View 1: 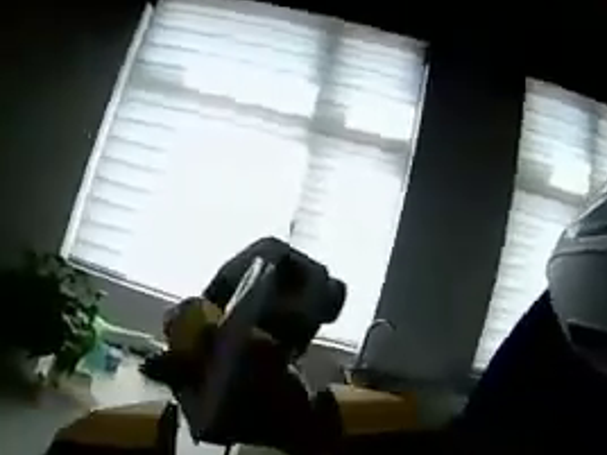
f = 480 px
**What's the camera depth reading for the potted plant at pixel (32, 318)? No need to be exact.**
Approximately 1.0 m

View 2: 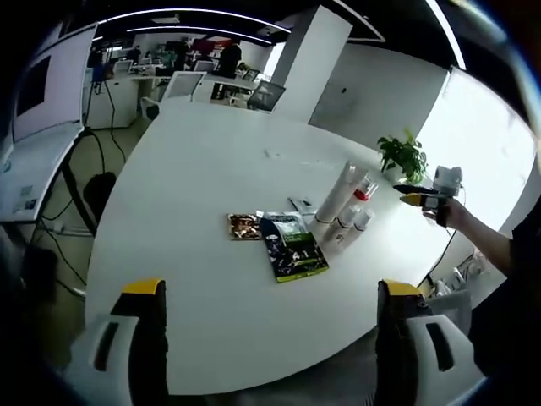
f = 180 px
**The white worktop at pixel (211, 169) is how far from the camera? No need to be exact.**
Approximately 0.4 m

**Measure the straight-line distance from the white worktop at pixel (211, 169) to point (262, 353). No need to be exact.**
Approximately 0.4 m

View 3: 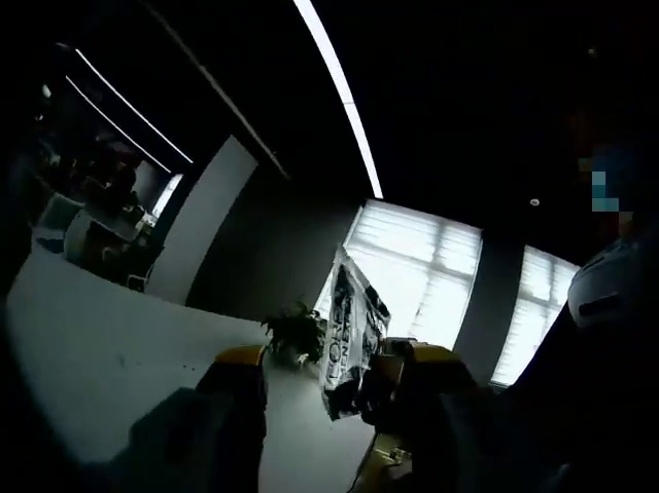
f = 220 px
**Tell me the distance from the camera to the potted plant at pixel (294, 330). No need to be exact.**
Approximately 1.1 m

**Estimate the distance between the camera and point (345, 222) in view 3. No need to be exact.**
Approximately 3.0 m

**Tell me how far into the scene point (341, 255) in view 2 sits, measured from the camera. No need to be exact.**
Approximately 0.4 m

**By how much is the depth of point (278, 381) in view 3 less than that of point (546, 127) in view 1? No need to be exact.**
1.9 m

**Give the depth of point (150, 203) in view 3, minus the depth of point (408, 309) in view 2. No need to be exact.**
4.7 m

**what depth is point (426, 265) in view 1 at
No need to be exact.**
Approximately 2.5 m

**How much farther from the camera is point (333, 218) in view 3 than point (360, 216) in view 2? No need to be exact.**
2.8 m

